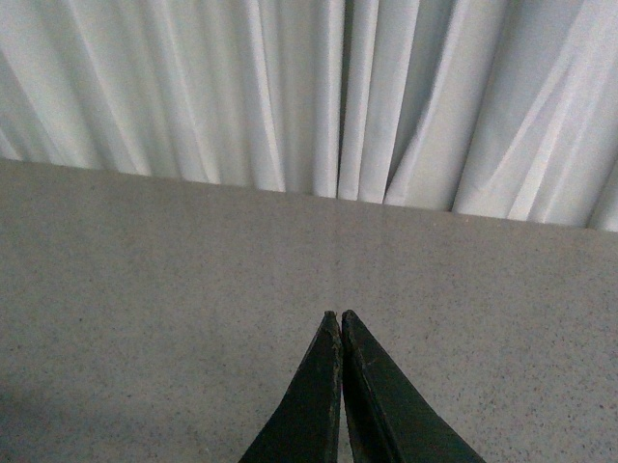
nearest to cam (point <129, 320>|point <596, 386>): point <596, 386>
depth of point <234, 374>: 35.1 centimetres
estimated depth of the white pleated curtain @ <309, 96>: 54.7 centimetres
